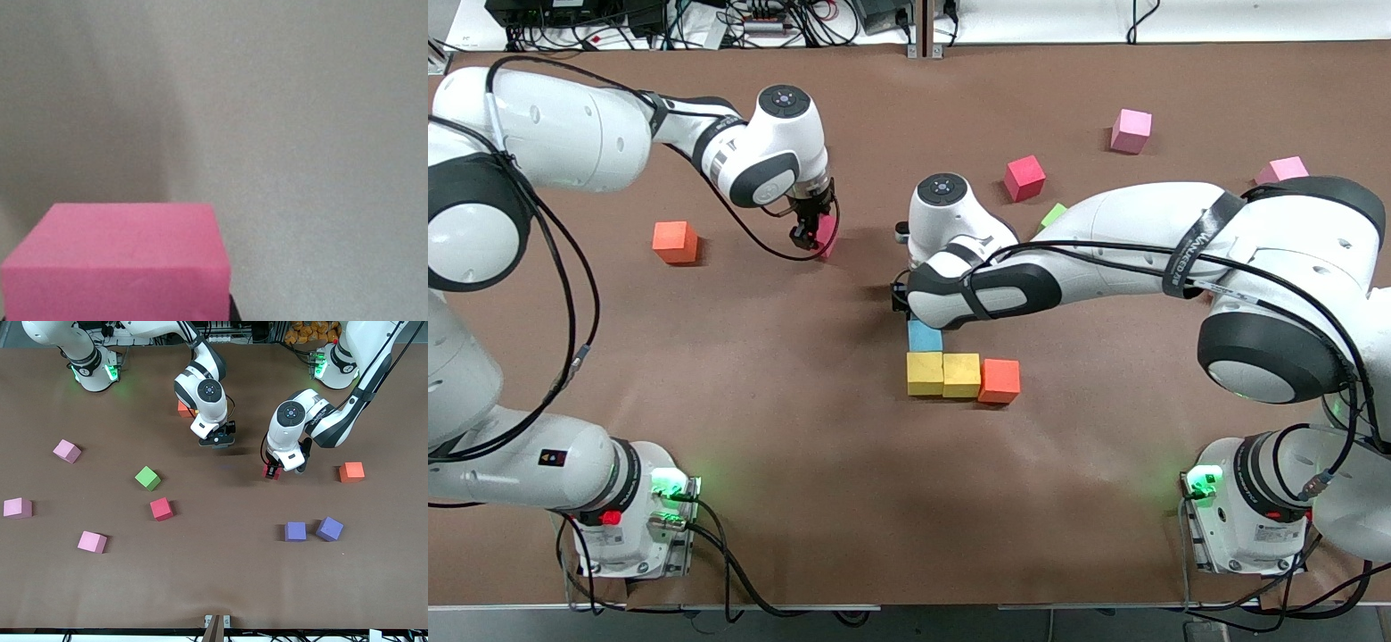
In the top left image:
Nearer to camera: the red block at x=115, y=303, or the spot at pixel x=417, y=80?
red block at x=115, y=303
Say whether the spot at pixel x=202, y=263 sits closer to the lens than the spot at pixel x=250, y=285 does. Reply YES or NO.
YES
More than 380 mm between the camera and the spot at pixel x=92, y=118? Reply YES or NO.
NO
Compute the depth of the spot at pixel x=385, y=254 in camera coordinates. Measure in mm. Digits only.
232
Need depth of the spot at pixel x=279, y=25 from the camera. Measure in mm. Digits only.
212
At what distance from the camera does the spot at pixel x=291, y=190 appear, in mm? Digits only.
223
